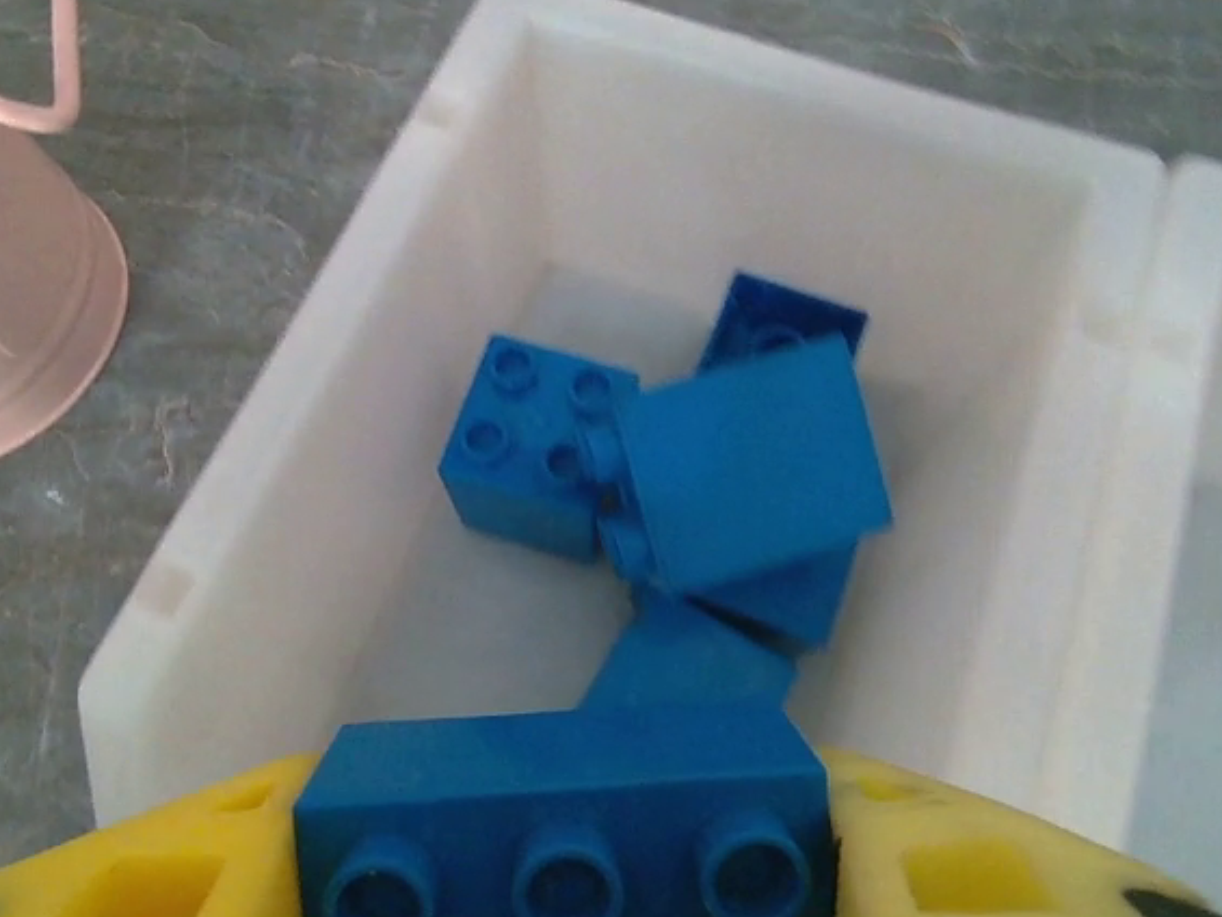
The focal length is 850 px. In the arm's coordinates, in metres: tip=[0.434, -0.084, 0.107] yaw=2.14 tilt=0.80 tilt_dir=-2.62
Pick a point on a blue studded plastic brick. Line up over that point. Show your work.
Blue studded plastic brick: pixel (556, 799)
Where the gripper would land: (580, 799)
Gap right in the picture ≈ -0.003 m
Gap up in the picture ≈ -0.001 m
Picture right, in the arm's axes = (cos(yaw), sin(yaw)) = (cos(2.14), sin(2.14)) = (-0.539, 0.842)
Picture up, in the arm's axes = (-sin(yaw), cos(yaw)) = (-0.842, -0.539)
Move = gap right × picture right + gap up × picture up = -0.003 × (-0.539, 0.842) + (-0.001) × (-0.842, -0.539) = (0.002, -0.002) m
New position = tip + move = (0.434, -0.084) + (0.002, -0.002) = (0.436, -0.086) m
Length of the move = √(0.002² + (-0.002)²) = 0.003 m
Already lined up (within 0.02 m)? 0.003 < 0.02, so yes
